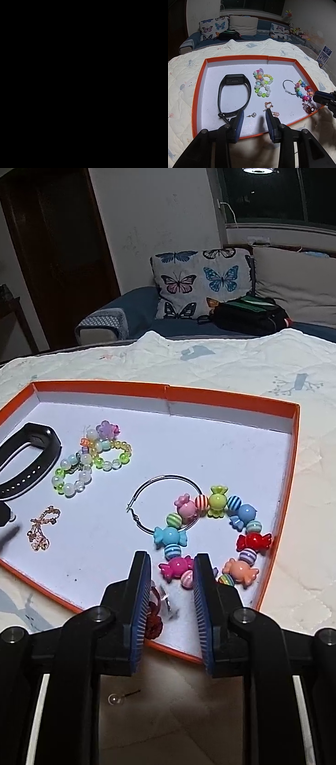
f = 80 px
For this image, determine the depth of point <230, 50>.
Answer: Around 28.0 cm.
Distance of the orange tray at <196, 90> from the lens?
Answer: Around 12.5 cm.
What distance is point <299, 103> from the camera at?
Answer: Around 16.9 cm.
